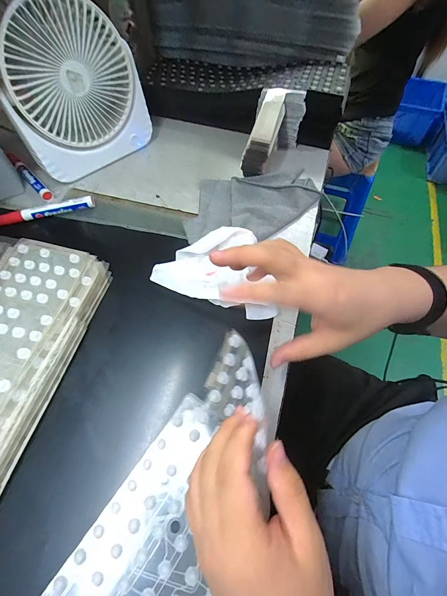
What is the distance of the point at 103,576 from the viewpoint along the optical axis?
0.212 meters

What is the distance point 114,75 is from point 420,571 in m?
0.654

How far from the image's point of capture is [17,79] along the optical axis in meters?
0.337

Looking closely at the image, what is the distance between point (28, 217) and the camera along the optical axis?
1.323 ft

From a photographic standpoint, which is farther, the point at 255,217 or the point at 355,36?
the point at 355,36

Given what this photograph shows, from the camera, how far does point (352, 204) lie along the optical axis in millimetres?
1189

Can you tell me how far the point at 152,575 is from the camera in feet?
0.697

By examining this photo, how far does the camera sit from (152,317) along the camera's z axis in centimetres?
32.2

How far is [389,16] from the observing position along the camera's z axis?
2.606 ft

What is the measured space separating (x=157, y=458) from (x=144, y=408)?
0.046 m

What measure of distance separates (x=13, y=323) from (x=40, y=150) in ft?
0.877

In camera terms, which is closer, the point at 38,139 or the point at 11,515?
the point at 11,515

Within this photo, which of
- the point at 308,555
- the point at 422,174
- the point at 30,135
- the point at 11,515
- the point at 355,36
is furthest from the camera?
the point at 422,174

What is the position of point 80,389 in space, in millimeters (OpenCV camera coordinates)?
(-145, 92, 282)

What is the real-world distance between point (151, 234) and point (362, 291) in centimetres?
28.6

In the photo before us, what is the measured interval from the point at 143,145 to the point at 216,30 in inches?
12.19

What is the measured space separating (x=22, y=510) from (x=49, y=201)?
404mm

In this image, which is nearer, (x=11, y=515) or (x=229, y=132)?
(x=11, y=515)

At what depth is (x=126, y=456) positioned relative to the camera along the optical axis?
0.829 feet

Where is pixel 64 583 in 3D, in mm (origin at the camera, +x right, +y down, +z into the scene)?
(-119, 214, 209)

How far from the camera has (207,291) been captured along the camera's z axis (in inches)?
12.76

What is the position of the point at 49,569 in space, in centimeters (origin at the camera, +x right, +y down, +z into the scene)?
(-13.3, 20.8, 21.4)

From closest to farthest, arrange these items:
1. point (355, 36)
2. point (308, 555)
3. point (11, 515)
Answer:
1. point (308, 555)
2. point (11, 515)
3. point (355, 36)
